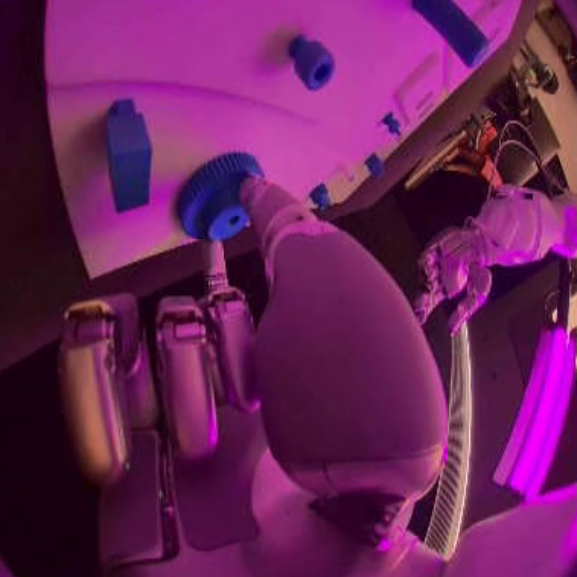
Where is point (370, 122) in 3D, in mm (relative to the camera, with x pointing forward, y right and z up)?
(165, 82, 126)

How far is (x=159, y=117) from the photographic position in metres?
0.06

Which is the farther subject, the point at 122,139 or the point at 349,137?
the point at 349,137

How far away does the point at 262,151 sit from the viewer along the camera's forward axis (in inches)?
4.59

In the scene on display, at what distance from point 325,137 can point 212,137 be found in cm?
10.0

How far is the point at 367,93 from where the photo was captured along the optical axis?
0.391ft

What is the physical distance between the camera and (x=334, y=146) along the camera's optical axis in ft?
0.55

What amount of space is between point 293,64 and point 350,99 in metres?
0.07

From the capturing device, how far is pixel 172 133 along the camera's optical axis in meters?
0.07

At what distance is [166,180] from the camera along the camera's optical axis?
0.09m

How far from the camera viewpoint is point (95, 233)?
7.6 cm

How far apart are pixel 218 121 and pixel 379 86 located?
12.5cm

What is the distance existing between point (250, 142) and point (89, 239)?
0.10 metres

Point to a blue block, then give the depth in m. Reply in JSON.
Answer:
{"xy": [128, 154], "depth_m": 0.040}

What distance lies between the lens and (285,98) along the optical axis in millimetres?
80

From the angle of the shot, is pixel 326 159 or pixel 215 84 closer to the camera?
pixel 215 84

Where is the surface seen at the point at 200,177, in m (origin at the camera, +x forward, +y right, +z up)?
(0.096, -0.046, 0.047)

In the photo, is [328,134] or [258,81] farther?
[328,134]

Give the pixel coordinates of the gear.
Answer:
(221, 195)
